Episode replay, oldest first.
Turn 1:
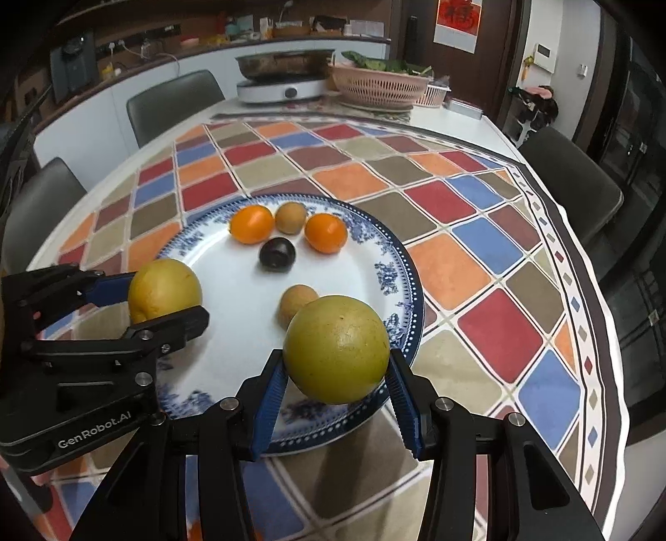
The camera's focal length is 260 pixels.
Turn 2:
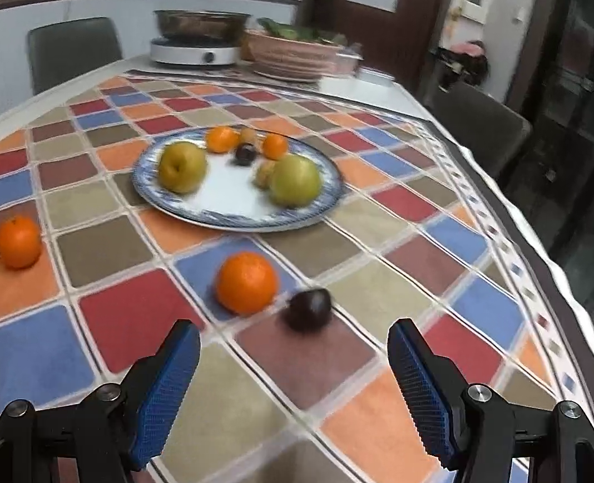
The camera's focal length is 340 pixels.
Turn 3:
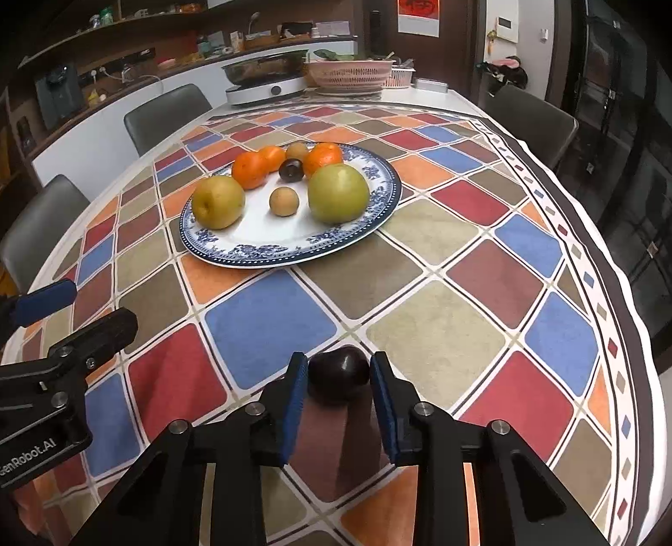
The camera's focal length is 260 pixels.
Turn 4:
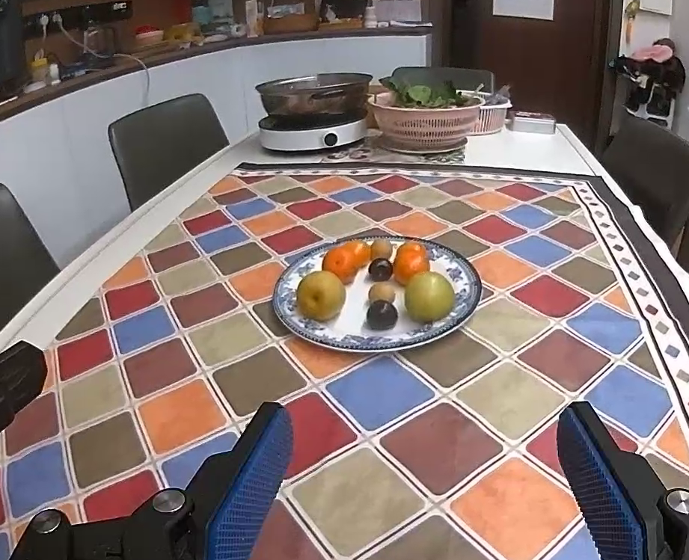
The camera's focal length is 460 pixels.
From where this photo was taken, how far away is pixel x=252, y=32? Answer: The camera's distance to pixel x=252, y=32 comes out to 79 in.
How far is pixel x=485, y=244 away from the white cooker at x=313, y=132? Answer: Taking depth into account, pixel x=485, y=244 and the white cooker at x=313, y=132 are 19 in apart.
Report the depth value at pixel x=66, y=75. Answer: From where the picture was taken, pixel x=66, y=75 is about 53 in away.
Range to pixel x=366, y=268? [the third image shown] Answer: The estimated depth of pixel x=366, y=268 from the camera is 7 in.
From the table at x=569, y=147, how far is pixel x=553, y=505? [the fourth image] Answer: The 3D distance between the table at x=569, y=147 and pixel x=553, y=505 comes to 36 in.
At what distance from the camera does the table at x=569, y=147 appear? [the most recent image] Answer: From the lens, the table at x=569, y=147 is about 38 in away.
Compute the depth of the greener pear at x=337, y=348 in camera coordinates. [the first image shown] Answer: The camera sees the greener pear at x=337, y=348 at a depth of 4 in.
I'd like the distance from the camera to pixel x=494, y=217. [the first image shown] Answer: Pixel x=494, y=217 appears at a camera distance of 10 in.
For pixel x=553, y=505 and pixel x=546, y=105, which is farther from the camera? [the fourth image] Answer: Looking at pixel x=553, y=505 and pixel x=546, y=105, the one further back is pixel x=546, y=105.
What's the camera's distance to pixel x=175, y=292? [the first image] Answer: Seen from the camera, pixel x=175, y=292 lies at a depth of 5 in.
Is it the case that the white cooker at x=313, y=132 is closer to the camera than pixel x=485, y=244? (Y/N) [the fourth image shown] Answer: N
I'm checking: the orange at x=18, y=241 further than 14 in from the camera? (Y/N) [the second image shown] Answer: N
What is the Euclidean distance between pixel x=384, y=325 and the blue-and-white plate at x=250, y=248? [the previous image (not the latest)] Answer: In the real scene, pixel x=384, y=325 and the blue-and-white plate at x=250, y=248 are separated by 4 in, point to point.
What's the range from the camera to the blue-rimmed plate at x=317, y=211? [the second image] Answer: As far as I can tell, the blue-rimmed plate at x=317, y=211 is 12 in from the camera.
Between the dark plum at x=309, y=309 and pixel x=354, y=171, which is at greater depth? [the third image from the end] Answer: Depth comparison of the dark plum at x=309, y=309 and pixel x=354, y=171: the farther is pixel x=354, y=171.
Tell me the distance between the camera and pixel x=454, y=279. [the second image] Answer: The picture puts pixel x=454, y=279 at a depth of 11 in.
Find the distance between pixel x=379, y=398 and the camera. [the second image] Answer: The camera is separated from pixel x=379, y=398 by 7 in.
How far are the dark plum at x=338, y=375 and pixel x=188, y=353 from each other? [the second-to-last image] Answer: The straight-line distance between the dark plum at x=338, y=375 and pixel x=188, y=353 is 4 in.
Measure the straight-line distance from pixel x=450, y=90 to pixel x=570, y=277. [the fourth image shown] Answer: Pixel x=450, y=90 and pixel x=570, y=277 are 25 in apart.
